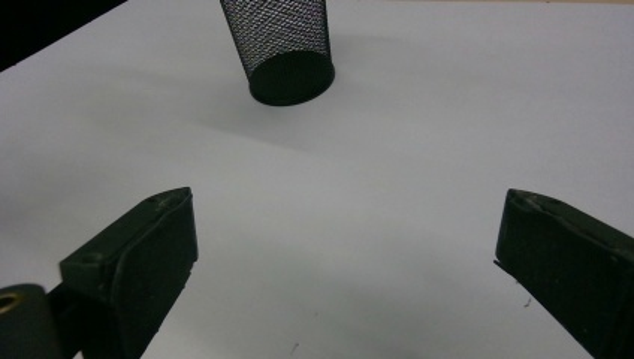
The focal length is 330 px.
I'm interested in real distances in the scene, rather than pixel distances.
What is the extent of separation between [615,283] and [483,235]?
0.414 ft

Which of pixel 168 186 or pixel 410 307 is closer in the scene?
pixel 410 307

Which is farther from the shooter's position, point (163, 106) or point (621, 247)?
point (163, 106)

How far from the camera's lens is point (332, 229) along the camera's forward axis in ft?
0.655

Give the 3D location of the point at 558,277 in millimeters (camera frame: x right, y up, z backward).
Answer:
(55, -22, -73)

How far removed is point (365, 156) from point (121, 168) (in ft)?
0.655

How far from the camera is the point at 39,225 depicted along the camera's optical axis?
240 millimetres

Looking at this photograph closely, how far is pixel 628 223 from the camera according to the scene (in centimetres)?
17.3

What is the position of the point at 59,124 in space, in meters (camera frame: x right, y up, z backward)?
(-0.260, 0.054, -0.326)

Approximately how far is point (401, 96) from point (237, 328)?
0.689 feet

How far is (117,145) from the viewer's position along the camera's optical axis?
289 mm

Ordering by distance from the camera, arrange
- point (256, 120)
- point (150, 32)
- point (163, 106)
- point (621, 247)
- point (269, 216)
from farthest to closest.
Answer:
1. point (150, 32)
2. point (163, 106)
3. point (256, 120)
4. point (269, 216)
5. point (621, 247)

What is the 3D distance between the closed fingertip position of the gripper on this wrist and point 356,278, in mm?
82

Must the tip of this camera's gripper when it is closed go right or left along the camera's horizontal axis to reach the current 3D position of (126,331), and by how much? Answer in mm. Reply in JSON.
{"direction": "left", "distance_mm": 43}

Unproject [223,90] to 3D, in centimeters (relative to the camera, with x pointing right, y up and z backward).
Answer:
(-9.1, 8.7, -31.9)

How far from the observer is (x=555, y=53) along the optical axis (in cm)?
27.4

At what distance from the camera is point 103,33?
1.514 feet

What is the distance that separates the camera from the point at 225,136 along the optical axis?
0.895 ft

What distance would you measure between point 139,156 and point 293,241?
16.5 centimetres

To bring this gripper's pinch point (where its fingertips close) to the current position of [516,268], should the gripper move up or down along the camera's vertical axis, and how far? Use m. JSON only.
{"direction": "down", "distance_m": 0.017}

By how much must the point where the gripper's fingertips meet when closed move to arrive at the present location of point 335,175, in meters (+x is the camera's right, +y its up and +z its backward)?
(0.005, 0.009, -0.114)

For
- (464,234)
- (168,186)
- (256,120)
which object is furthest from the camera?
(256,120)

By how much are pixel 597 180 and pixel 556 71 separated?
4.46 inches

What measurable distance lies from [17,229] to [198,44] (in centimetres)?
26.5

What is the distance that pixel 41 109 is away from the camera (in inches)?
13.76

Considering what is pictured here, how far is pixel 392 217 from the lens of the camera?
19.8cm
